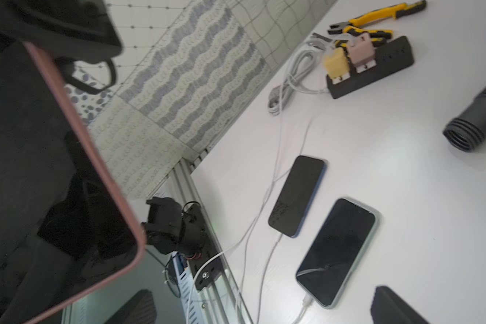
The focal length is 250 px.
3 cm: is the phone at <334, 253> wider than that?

yes

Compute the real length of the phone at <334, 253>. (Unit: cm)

roughly 14.8 cm

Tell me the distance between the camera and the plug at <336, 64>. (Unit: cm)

roughly 48.5 cm

